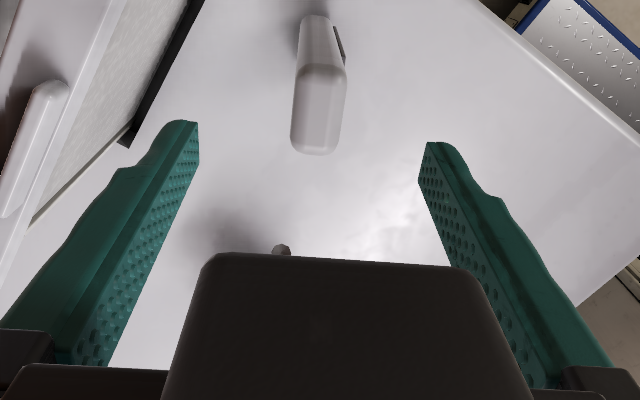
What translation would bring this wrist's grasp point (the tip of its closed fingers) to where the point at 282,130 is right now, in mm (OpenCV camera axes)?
(-29, -42, 223)

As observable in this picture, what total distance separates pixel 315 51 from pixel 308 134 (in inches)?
1.74

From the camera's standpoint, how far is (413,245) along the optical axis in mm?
451

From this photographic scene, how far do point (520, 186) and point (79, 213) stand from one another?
16.04 inches

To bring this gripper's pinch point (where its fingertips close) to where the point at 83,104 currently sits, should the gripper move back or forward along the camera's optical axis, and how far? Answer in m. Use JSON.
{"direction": "forward", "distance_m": 0.067}

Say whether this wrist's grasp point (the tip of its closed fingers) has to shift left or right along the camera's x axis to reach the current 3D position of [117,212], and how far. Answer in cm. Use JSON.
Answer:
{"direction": "left", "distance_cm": 4.5}

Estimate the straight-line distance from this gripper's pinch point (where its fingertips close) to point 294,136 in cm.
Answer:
5.0

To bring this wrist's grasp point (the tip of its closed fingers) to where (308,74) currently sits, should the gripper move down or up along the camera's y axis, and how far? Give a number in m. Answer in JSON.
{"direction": "up", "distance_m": 0.037}

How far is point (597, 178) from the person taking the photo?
0.420 m

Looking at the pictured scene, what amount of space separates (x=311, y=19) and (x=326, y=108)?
140 mm

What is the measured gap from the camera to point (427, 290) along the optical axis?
0.048 m

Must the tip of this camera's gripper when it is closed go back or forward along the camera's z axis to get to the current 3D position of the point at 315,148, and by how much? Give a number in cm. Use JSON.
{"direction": "forward", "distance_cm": 4.8}

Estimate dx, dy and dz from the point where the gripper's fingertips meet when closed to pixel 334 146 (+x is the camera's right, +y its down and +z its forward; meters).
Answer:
(0.010, -0.008, 0.051)

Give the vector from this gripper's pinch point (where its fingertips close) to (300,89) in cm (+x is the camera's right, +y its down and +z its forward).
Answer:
(-0.6, -3.2, 3.6)

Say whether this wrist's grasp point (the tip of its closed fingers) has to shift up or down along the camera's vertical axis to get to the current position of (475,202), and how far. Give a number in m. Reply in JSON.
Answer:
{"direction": "down", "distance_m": 0.018}

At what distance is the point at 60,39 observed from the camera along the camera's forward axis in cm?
15.9

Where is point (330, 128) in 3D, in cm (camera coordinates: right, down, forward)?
(0.5, -3.3, 21.2)

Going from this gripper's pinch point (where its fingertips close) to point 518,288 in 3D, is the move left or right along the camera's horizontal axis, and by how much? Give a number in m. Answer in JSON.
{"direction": "right", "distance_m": 0.046}

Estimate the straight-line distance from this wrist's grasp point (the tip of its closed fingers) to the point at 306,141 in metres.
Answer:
0.047

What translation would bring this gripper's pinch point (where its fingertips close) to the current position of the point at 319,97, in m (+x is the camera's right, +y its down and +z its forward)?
(0.003, -0.028, 0.036)
